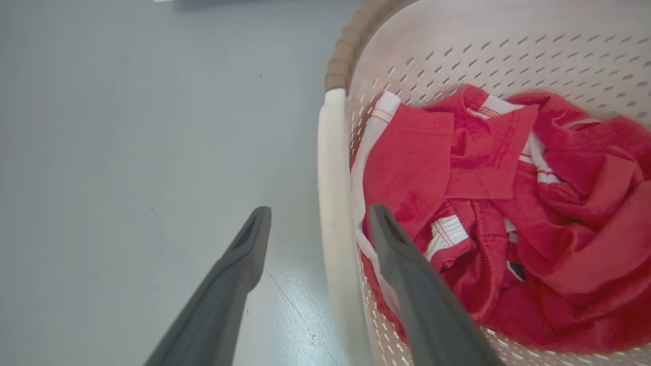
### Tell me whether the surface at (391, 50) is closer to the camera than the surface at (578, 74).
(a) No (b) Yes
b

### Is the surface at (564, 256) further away from the camera than the surface at (514, 151)?
(a) Yes (b) No
b

### At what distance from the camera does the surface at (482, 311) appear?
(a) 38 centimetres (b) 60 centimetres (c) 15 centimetres (d) 24 centimetres
c

### what is distance between the surface at (482, 311) and the surface at (391, 50)
(a) 9 centimetres (b) 17 centimetres (c) 29 centimetres
b

